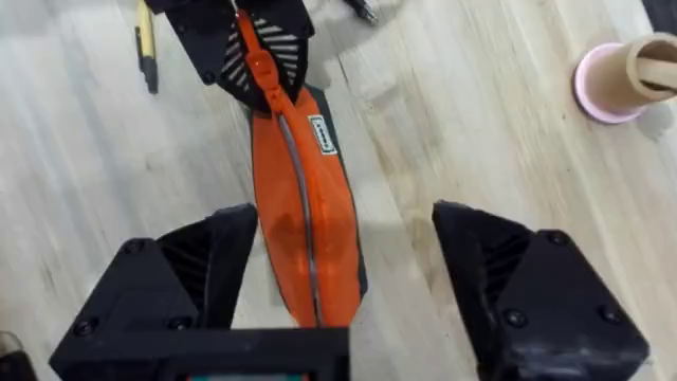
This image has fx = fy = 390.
- The spot at pixel x=350, y=295 is less than 14 centimetres from camera, true? Return a boolean.
- False
- What's the depth of the spot at pixel x=248, y=116 in this frame in cm?
- Around 37.9 centimetres
- how far away is the spot at pixel x=660, y=255 from the camera in this shot
Report lengths in cm.
- Around 39.2 centimetres
- Camera distance of the spot at pixel x=91, y=109 in cm?
- Around 37.4 centimetres
- What's the length of the vector from the spot at pixel x=270, y=68 to the spot at pixel x=350, y=295 in cm?
- Around 18.4 centimetres
- Of the spot at pixel x=270, y=68 and the spot at pixel x=480, y=73, which is a longer way from the camera?
- The spot at pixel x=480, y=73
- Quick one: depth of the spot at pixel x=519, y=56 in cm?
- Around 39.1 centimetres
- Distance between the spot at pixel x=91, y=109 and the spot at pixel x=248, y=116 please
Report lengths in cm.
- Around 15.1 centimetres
